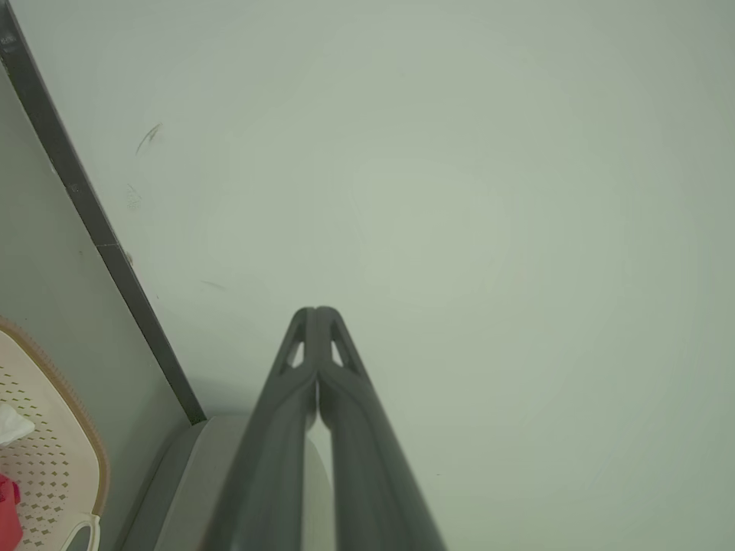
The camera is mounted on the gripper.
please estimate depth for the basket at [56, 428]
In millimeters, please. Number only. 365
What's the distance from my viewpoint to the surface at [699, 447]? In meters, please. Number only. 0.781
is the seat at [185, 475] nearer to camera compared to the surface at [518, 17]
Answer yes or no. no
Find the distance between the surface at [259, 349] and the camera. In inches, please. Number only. 27.4
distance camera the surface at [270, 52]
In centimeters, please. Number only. 42.6
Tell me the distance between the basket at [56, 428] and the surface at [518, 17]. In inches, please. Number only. 26.4
